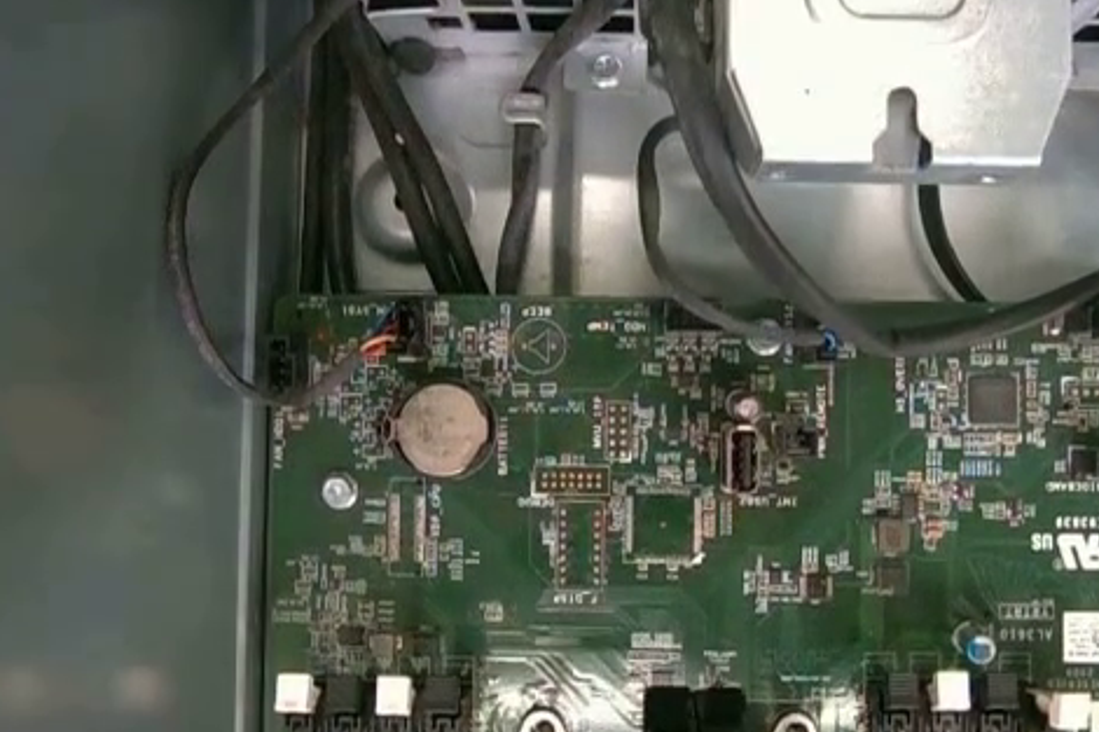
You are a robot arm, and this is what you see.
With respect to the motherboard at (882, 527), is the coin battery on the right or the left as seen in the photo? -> left
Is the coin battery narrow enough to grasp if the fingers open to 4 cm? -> yes
